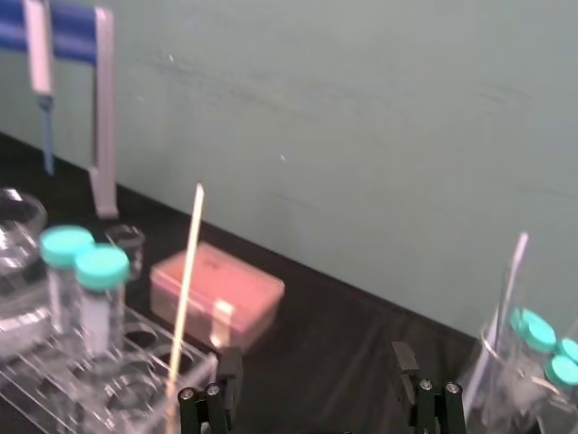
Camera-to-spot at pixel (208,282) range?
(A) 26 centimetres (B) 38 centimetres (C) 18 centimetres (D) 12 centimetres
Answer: (B) 38 centimetres
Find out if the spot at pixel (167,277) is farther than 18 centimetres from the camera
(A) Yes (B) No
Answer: (A) Yes
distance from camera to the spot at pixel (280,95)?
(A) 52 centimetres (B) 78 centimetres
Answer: (B) 78 centimetres
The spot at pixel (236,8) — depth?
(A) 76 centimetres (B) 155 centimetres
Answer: (A) 76 centimetres
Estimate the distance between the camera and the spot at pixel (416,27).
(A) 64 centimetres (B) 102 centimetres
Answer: (A) 64 centimetres
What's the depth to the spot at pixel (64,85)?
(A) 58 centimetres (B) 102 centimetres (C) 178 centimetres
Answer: (B) 102 centimetres
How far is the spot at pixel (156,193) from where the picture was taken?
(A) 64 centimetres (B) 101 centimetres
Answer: (B) 101 centimetres
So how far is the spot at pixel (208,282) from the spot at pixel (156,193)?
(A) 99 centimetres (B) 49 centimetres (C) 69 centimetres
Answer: (C) 69 centimetres
